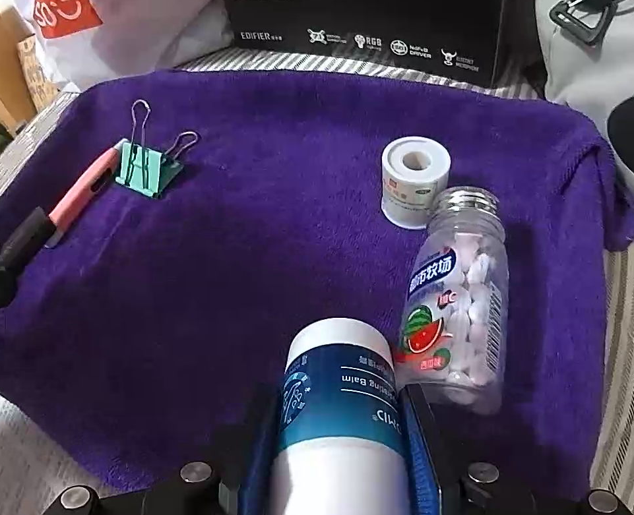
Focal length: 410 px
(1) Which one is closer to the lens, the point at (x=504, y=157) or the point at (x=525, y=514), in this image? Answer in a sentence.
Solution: I'd say the point at (x=525, y=514).
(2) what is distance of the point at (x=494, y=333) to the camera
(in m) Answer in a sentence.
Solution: Its depth is about 0.112m.
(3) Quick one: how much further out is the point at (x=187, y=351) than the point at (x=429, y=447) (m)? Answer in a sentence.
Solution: That's about 0.084m.
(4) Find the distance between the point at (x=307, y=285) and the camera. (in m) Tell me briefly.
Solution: 0.171m.
